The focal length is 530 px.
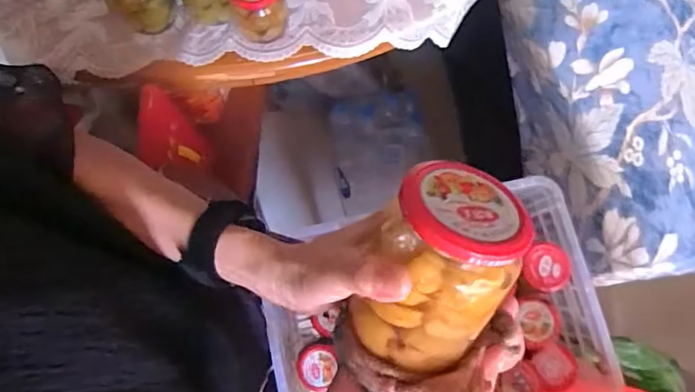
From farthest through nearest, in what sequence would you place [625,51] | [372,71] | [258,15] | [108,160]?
[372,71]
[625,51]
[258,15]
[108,160]

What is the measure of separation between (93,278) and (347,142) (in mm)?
1217

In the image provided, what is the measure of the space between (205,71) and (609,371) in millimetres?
739

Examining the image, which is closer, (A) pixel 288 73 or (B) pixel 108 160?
(B) pixel 108 160

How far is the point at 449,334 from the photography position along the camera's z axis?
29.4 cm

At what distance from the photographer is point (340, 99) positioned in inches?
56.39

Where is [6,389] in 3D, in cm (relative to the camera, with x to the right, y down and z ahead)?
(-13.7, 7.7, 21.8)

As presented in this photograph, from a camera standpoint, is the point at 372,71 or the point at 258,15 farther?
the point at 372,71

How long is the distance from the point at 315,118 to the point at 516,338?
117.8 centimetres

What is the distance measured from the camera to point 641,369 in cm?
111.3

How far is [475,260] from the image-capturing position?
256 millimetres

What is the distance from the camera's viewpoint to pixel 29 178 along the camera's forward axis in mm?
283

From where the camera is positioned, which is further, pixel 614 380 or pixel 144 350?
pixel 614 380

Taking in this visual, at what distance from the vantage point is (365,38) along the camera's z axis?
792 millimetres

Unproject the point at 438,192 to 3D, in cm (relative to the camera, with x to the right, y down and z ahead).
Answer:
(4.8, -0.3, 27.9)

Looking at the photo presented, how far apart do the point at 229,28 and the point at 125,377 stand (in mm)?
620

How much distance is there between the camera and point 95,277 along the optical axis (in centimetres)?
28.1

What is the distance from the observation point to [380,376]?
31.2 cm

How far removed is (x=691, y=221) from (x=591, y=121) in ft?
0.686

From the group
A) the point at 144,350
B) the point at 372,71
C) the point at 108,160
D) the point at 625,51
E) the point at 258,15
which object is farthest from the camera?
the point at 372,71

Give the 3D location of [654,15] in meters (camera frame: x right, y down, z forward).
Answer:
(0.462, -0.273, 0.780)

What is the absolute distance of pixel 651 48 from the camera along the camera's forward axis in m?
0.782

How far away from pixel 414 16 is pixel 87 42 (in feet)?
1.674
